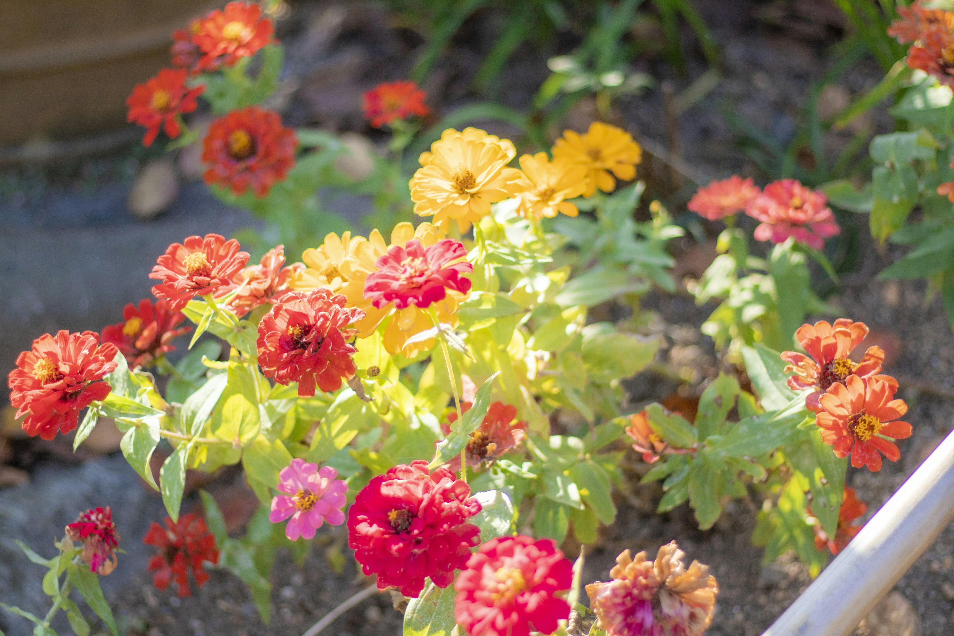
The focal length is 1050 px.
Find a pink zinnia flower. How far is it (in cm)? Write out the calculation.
Pixel: (418, 274)
Edge pixels: (364, 289), (466, 261)
Size in the image = √((466 − 364)² + (289 − 261)²) = 106 px
Physical size ≈ 4.3 cm
Distance = focal length × physical size / size in the image = 1050 × 4.3 / 106 = 42.6 cm
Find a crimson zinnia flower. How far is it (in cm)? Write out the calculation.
Pixel: (413, 526)
Edge pixels: (358, 561), (468, 492)
Size in the image = √((468 − 358)² + (561 − 492)²) = 130 px
Physical size ≈ 5.2 cm
Distance = focal length × physical size / size in the image = 1050 × 5.2 / 130 = 42.0 cm
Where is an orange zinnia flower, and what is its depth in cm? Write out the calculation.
Pixel: (59, 380)
Edge pixels: (23, 429), (98, 334)
Size in the image = √((98 − 23)² + (429 − 334)²) = 121 px
Physical size ≈ 5.2 cm
Distance = focal length × physical size / size in the image = 1050 × 5.2 / 121 = 45.1 cm
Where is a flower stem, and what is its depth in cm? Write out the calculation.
Pixel: (452, 387)
Edge pixels: (431, 303), (465, 482)
Size in the image = √((465 − 431)² + (482 − 303)²) = 182 px
Physical size ≈ 7.8 cm
Distance = focal length × physical size / size in the image = 1050 × 7.8 / 182 = 45.0 cm
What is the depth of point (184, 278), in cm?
46.3
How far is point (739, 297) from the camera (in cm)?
62.7
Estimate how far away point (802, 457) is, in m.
0.50
